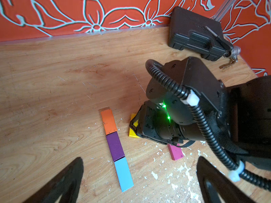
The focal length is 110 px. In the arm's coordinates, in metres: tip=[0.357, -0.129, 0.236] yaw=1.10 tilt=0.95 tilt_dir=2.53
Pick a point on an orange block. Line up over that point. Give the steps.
Orange block: pixel (109, 123)
Going straight down, the gripper lands at: (122, 160)
Gap right in the picture: about -0.042 m
Gap up in the picture: about 0.082 m
Picture right, in the arm's axes = (cos(yaw), sin(yaw)) = (cos(1.10), sin(1.10)) = (0.454, 0.891)
Picture up, in the arm's axes = (-sin(yaw), cos(yaw)) = (-0.891, 0.454)
Move = gap right * picture right + gap up * picture up = -0.042 * (0.454, 0.891) + 0.082 * (-0.891, 0.454) = (-0.092, 0.000) m
Goal = tip + move = (0.357, -0.129) + (-0.092, 0.000) = (0.265, -0.129) m
Distance to move = sqrt((-0.092)^2 + 0.000^2) = 0.092 m
Lined up to begin with (within 0.02 m)? 0.092 >= 0.02, so no
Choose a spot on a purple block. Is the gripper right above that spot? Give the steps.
Purple block: pixel (115, 146)
Going straight down, the gripper lands at: (122, 160)
Gap right in the picture: about -0.020 m
Gap up in the picture: about 0.028 m
Picture right, in the arm's axes = (cos(yaw), sin(yaw)) = (cos(1.10), sin(1.10)) = (0.454, 0.891)
Picture up, in the arm's axes = (-sin(yaw), cos(yaw)) = (-0.891, 0.454)
Move = gap right * picture right + gap up * picture up = -0.020 * (0.454, 0.891) + 0.028 * (-0.891, 0.454) = (-0.034, -0.005) m
Goal = tip + move = (0.357, -0.129) + (-0.034, -0.005) = (0.323, -0.134) m
Distance to move = sqrt((-0.034)^2 + (-0.005)^2) = 0.034 m
Lined up (within 0.02 m)? 0.034 >= 0.02, so no
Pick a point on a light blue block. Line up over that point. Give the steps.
Light blue block: pixel (124, 174)
Going straight down, the gripper lands at: (122, 160)
Gap right in the picture: about 0.005 m
Gap up in the picture: about -0.025 m
Picture right, in the arm's axes = (cos(yaw), sin(yaw)) = (cos(1.10), sin(1.10)) = (0.454, 0.891)
Picture up, in the arm's axes = (-sin(yaw), cos(yaw)) = (-0.891, 0.454)
Move = gap right * picture right + gap up * picture up = 0.005 * (0.454, 0.891) + (-0.025) * (-0.891, 0.454) = (0.025, -0.007) m
Goal = tip + move = (0.357, -0.129) + (0.025, -0.007) = (0.382, -0.136) m
Distance to move = sqrt(0.025^2 + (-0.007)^2) = 0.026 m
Lined up to begin with (within 0.02 m)? 0.026 >= 0.02, so no
